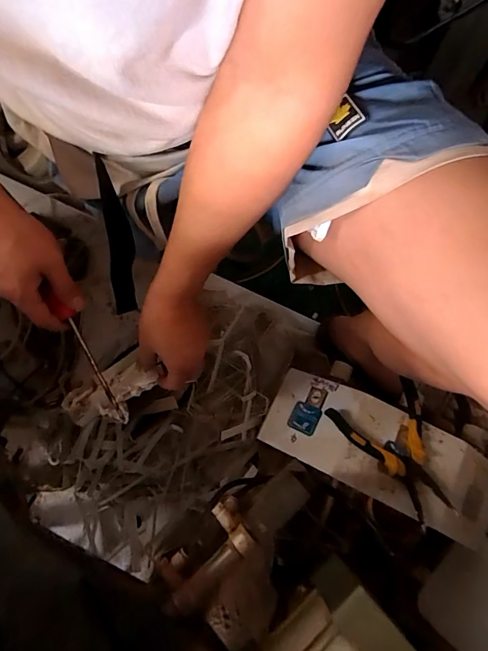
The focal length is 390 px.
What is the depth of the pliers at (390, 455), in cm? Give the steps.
Opposite edges: (325, 410), (425, 530)
Physical size parallel to the image plane ~ 20.1 cm
Size in the image = sqrt((425 - 325)**2 + (530 - 410)**2) = 156 px
Distance from the camera = focal length * physical size / size in the image = 390 * 20.1 / 156 = 50.3 cm
